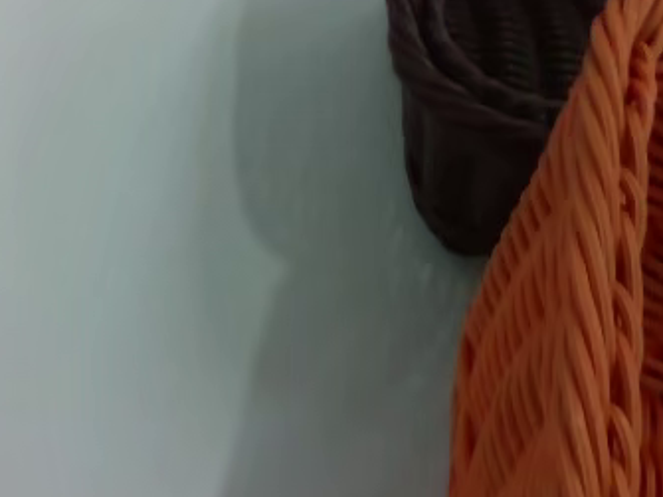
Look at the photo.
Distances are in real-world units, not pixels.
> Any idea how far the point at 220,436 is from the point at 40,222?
98 mm
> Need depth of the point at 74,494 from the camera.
336 mm
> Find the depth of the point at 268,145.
430 mm
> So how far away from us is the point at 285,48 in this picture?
463 mm
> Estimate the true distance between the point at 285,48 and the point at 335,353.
140 mm
